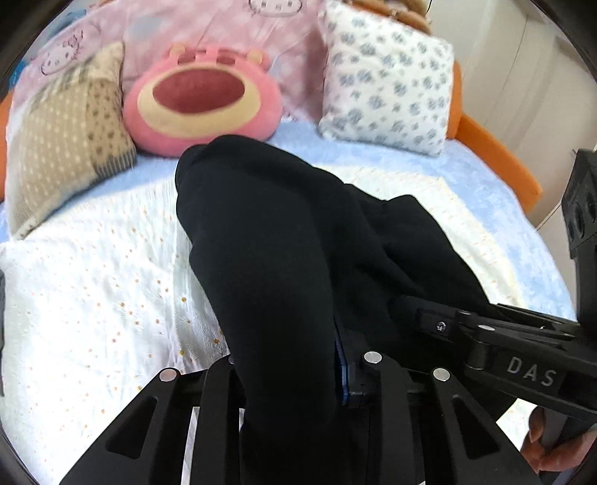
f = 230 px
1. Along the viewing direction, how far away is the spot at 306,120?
From the look of it, the spot at 306,120 is 0.552 m from the camera.
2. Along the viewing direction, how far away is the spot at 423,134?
From the look of it, the spot at 423,134 is 0.490 m from the camera.
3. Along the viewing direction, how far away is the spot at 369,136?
From the look of it, the spot at 369,136 is 0.499 m from the camera.
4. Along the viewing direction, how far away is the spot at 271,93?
From the look of it, the spot at 271,93 is 0.376 m from the camera.
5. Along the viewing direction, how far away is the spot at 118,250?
From the look of it, the spot at 118,250 is 0.236 m from the camera.
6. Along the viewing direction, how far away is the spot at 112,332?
From the look of it, the spot at 112,332 is 0.175 m from the camera.
